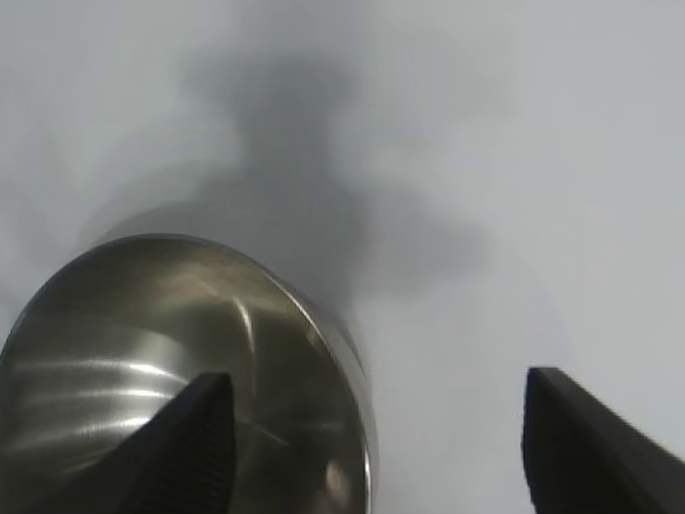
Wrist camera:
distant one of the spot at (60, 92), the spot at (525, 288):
the spot at (60, 92)
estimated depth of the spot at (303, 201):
37.5 cm
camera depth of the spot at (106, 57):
43.2 cm
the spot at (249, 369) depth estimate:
36.6 cm
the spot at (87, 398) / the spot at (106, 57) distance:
21.9 cm
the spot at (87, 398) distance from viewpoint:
35.5 cm
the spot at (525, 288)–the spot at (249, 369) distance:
15.7 cm
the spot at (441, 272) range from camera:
34.4 cm
